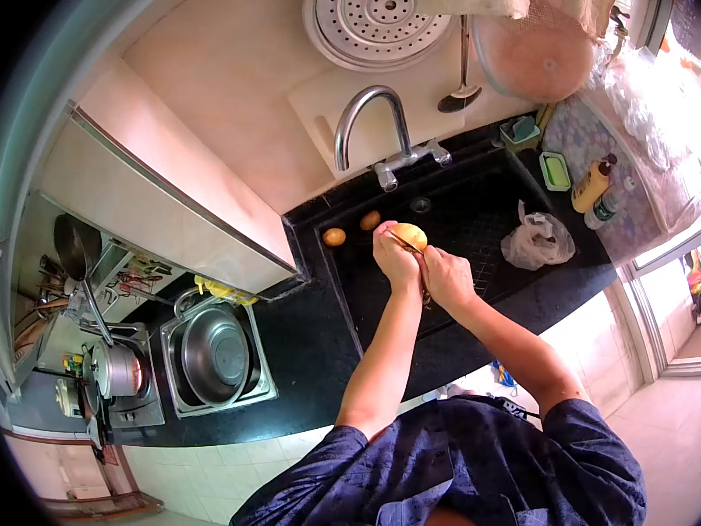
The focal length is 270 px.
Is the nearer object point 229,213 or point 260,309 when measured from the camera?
point 229,213

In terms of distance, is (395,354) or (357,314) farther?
(357,314)

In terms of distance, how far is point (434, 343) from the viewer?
618 millimetres

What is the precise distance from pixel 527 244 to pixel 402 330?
0.439 meters

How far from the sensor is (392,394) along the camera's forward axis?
38.1 centimetres

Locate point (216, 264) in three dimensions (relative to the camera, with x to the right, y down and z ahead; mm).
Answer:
(-503, 4, 921)

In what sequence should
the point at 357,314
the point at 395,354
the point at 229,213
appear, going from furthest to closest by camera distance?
the point at 357,314, the point at 229,213, the point at 395,354

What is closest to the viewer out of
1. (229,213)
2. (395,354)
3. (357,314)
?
(395,354)

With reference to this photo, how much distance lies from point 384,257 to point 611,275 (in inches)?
26.21

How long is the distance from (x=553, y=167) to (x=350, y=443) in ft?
2.797

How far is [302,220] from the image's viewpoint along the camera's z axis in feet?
2.674

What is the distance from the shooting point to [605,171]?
0.417 metres

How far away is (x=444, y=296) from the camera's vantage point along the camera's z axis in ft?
1.369

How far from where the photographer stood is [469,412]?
1.199 feet

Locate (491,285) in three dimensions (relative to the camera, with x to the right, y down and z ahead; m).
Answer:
(0.367, 0.061, 0.636)

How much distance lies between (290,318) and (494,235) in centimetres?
64.7

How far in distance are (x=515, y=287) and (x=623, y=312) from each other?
1136 mm

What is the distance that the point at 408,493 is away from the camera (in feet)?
0.593

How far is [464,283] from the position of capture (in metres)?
0.409

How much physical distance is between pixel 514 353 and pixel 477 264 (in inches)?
15.57

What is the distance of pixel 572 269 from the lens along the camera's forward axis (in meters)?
0.537

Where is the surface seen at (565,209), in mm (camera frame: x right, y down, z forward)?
(626, -161, 590)

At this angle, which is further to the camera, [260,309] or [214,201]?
[260,309]
